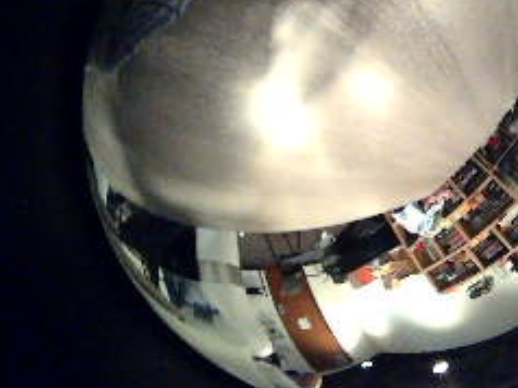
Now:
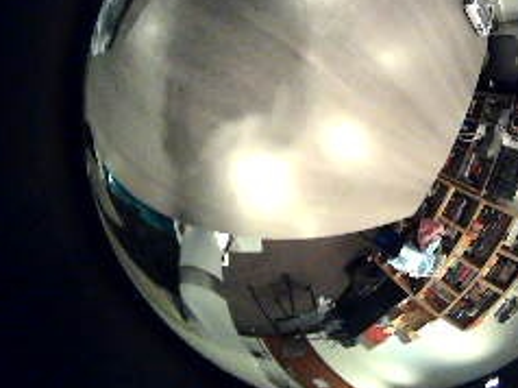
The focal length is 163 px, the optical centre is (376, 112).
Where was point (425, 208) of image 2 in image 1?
hidden
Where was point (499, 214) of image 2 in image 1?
[502, 193]
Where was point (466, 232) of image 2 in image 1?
[468, 200]
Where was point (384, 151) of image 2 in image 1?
[425, 149]
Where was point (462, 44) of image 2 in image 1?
out of view
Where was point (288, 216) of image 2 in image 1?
[307, 214]
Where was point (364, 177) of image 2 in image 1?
[396, 175]
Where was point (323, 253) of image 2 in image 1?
hidden
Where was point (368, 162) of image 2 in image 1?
[405, 161]
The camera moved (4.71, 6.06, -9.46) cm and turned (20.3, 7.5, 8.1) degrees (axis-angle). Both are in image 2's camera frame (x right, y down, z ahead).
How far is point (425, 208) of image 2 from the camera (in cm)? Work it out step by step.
In image 1: hidden, so can't triangulate
Depth by eye ≈ 187.9 cm
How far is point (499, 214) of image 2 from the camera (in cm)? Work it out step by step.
In image 1: (502, 193)
Lens distortion: too large to triangulate
Depth by eye ≈ 129.8 cm
